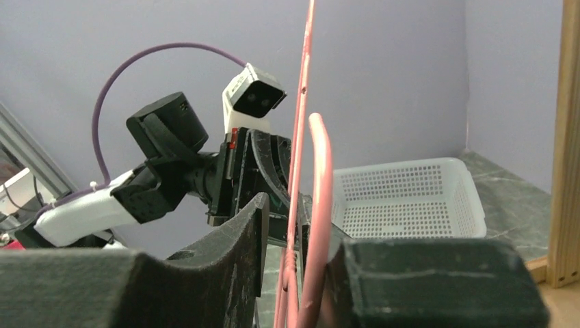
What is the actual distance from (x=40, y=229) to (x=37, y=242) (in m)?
0.021

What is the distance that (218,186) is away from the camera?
28.1cm

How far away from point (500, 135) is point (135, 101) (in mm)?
887

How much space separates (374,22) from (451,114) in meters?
0.356

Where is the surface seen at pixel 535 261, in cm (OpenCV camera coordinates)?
(40.8, 16.8, 49.9)

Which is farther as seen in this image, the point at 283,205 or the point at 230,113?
the point at 230,113

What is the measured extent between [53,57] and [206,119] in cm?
31.4

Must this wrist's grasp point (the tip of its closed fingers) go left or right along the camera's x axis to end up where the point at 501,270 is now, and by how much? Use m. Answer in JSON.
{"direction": "right", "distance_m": 0.028}

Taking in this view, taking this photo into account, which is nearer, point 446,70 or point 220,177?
point 220,177

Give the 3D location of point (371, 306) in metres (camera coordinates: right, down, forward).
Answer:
(0.008, 0.014, 0.029)

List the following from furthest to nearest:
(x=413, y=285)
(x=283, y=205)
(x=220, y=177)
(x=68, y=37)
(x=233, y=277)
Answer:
(x=68, y=37) → (x=220, y=177) → (x=283, y=205) → (x=233, y=277) → (x=413, y=285)

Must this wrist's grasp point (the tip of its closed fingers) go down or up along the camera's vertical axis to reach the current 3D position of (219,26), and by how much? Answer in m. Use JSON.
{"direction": "up", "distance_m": 0.302}

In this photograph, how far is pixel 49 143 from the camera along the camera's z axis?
646 millimetres

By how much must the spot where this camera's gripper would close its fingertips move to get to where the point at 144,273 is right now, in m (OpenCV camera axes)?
(-0.012, -0.005, -0.114)

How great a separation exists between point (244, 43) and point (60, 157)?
48.9cm

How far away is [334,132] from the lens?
0.777 meters

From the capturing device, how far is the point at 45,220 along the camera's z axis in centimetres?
41.3

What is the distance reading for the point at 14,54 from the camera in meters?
0.564

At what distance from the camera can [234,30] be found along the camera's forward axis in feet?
2.053

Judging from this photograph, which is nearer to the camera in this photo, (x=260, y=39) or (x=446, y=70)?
(x=260, y=39)

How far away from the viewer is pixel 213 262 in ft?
0.198

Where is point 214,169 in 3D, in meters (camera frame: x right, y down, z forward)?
(-0.085, 0.007, 0.312)

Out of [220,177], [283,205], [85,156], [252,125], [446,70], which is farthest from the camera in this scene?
[446,70]

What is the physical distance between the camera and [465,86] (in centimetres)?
80.4

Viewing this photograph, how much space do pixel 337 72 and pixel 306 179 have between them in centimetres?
29.1

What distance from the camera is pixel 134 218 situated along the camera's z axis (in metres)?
0.373

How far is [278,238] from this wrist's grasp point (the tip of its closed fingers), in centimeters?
12.0
